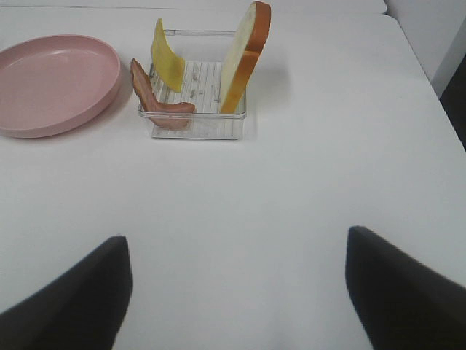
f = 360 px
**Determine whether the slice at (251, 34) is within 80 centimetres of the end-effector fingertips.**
Yes

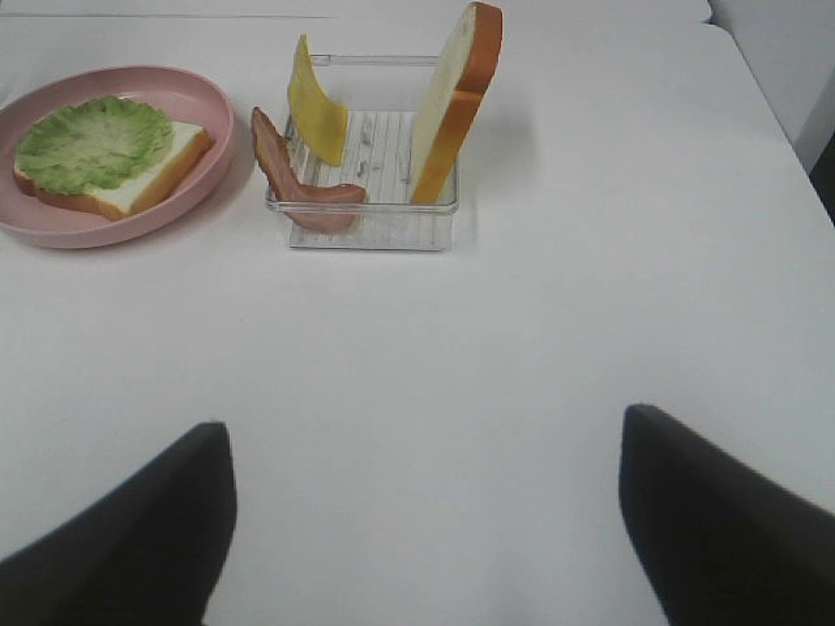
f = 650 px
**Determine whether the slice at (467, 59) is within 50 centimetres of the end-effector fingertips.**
Yes

